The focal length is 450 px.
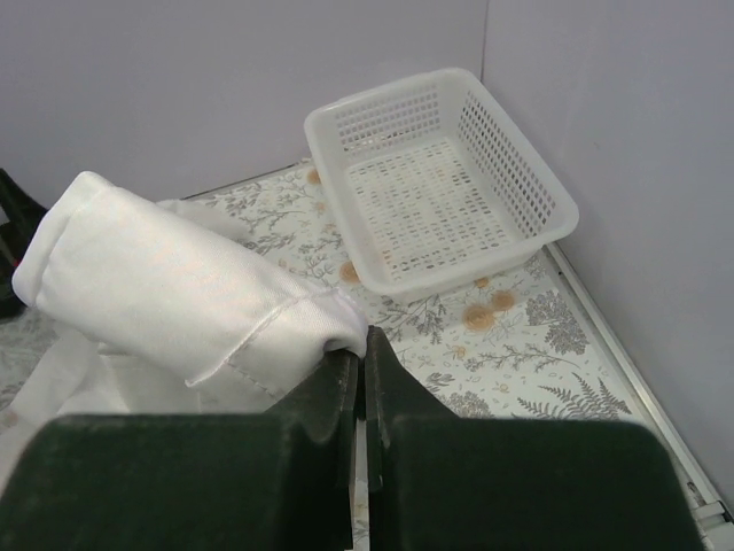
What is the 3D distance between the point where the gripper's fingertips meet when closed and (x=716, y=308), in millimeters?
408

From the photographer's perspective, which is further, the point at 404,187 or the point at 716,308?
the point at 404,187

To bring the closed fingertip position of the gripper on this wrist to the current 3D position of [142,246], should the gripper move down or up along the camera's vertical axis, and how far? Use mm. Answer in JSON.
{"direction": "up", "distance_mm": 28}

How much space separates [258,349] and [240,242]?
0.61 m

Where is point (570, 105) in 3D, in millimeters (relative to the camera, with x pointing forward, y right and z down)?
(531, 241, -208)

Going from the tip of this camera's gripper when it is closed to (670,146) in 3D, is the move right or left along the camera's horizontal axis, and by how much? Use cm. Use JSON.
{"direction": "right", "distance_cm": 27.5}

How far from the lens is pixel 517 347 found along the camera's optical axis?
1.793ft

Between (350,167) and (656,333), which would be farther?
(350,167)

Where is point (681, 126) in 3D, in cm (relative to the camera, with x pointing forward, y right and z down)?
(38.4, 27.1, -13.3)

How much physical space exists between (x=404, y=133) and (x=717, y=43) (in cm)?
44.8

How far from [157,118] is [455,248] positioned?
1.557 feet

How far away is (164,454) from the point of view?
0.106 ft

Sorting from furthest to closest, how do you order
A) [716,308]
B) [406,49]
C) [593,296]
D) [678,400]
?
[406,49] > [593,296] > [678,400] > [716,308]

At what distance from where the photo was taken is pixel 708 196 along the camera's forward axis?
0.38 metres

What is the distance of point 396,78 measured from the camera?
71.0cm

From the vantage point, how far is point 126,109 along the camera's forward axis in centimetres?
63.4

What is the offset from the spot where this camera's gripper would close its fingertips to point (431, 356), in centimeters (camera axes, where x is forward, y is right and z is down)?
(40.5, 8.1, 7.4)

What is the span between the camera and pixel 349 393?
0.301 ft

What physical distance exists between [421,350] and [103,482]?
1.777ft

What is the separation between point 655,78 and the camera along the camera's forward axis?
39.9 centimetres

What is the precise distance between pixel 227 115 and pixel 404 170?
284mm

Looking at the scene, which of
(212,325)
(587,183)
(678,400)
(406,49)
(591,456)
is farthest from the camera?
(406,49)

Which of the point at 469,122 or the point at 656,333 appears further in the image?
the point at 469,122

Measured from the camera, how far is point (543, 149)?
62.1cm

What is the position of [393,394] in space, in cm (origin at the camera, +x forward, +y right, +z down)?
(8.9, 0.5, 2.3)

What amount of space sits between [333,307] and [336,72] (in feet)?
2.10

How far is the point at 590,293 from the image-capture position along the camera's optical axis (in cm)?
59.9
